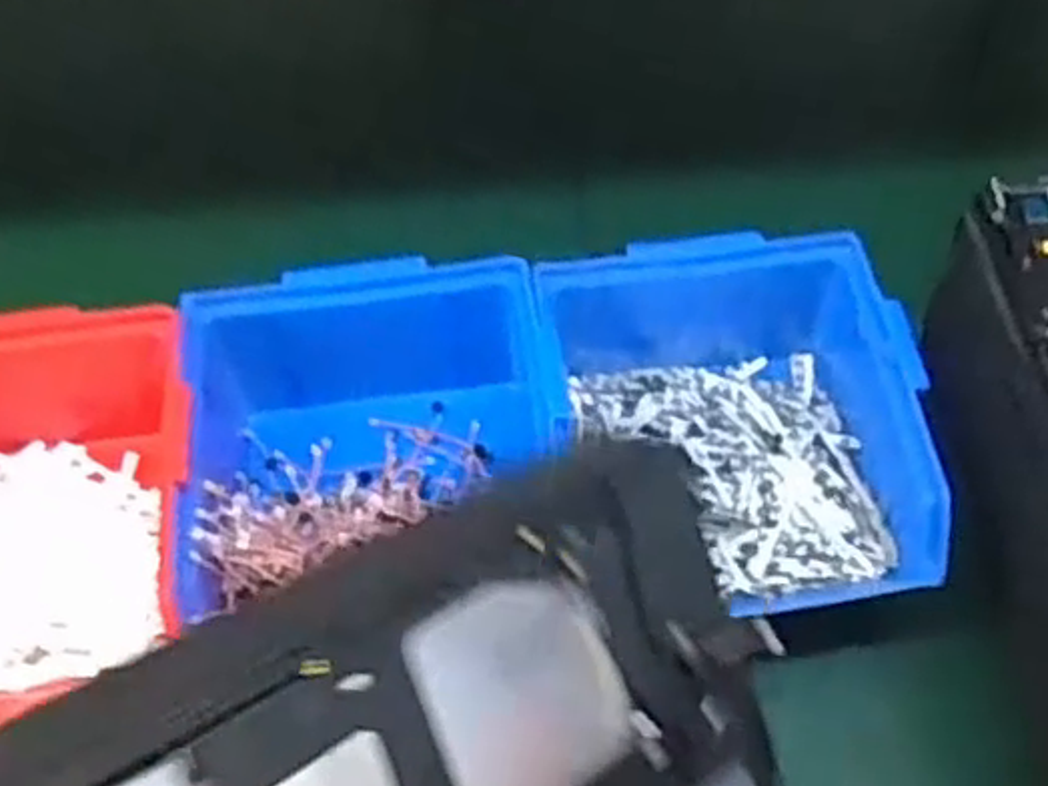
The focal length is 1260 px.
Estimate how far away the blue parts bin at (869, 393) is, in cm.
44.7
